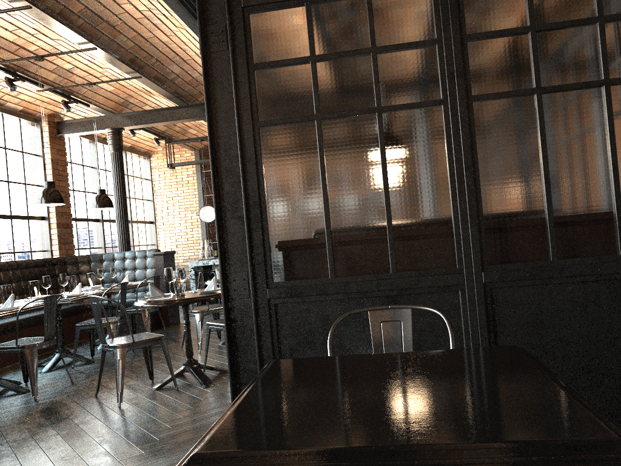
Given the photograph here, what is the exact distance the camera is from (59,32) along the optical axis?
551 cm

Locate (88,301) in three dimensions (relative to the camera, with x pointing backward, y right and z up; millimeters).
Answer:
(-8204, -3391, -1041)

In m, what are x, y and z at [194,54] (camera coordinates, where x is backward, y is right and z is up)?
(-7.03, -1.52, 2.33)

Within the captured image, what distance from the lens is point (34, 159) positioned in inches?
346

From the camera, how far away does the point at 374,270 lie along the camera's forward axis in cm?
272

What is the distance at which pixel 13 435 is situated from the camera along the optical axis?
3.65m

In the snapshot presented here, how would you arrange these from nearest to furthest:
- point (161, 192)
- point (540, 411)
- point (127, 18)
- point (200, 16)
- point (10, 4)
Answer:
point (540, 411) < point (200, 16) < point (10, 4) < point (127, 18) < point (161, 192)

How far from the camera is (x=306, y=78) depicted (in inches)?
109

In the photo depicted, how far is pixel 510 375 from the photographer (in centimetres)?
138

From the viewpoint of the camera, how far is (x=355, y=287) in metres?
2.71

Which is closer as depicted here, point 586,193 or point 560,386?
point 560,386

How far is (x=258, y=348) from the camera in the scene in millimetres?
2758

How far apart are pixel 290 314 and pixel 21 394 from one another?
3323 mm

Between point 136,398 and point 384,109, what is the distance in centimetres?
308

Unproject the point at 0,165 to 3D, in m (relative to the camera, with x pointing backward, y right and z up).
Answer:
(-7.98, -4.60, 1.00)

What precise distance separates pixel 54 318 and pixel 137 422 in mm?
1681

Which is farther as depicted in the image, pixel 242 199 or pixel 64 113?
pixel 64 113

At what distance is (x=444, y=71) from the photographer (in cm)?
265

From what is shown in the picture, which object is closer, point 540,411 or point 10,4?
point 540,411

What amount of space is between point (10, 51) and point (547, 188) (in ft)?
20.2

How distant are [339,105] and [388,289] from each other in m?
0.97

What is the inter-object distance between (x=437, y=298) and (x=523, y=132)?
0.91m

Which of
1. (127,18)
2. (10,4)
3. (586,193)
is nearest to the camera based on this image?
(586,193)
